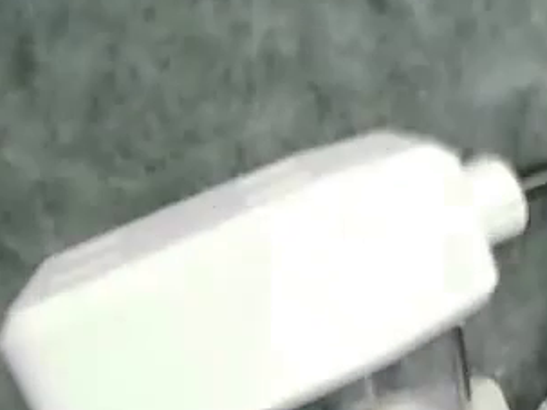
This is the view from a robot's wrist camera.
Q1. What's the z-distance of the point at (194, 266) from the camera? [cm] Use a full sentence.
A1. In camera coordinates, the point at (194, 266) has a depth of 7.9 centimeters.

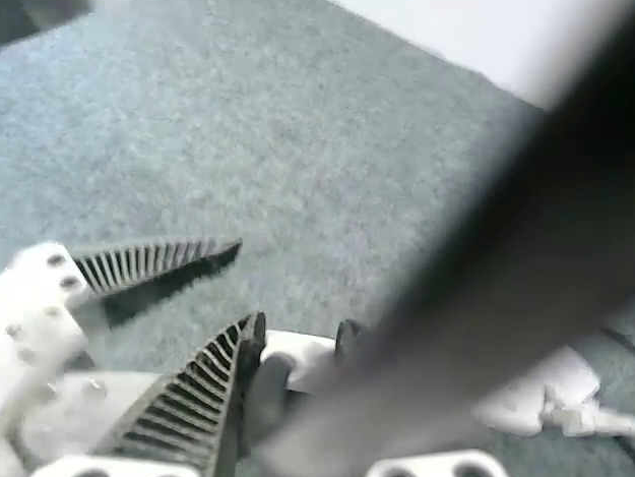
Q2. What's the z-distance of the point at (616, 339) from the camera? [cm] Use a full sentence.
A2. In camera coordinates, the point at (616, 339) has a depth of 29.7 centimeters.

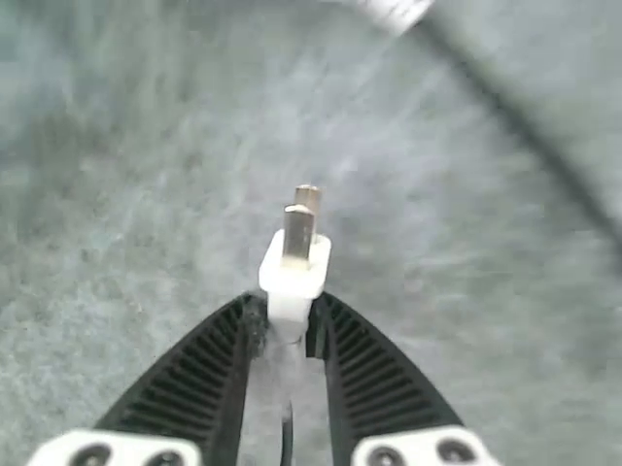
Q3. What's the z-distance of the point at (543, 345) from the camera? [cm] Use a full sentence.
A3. In camera coordinates, the point at (543, 345) has a depth of 15.9 centimeters.

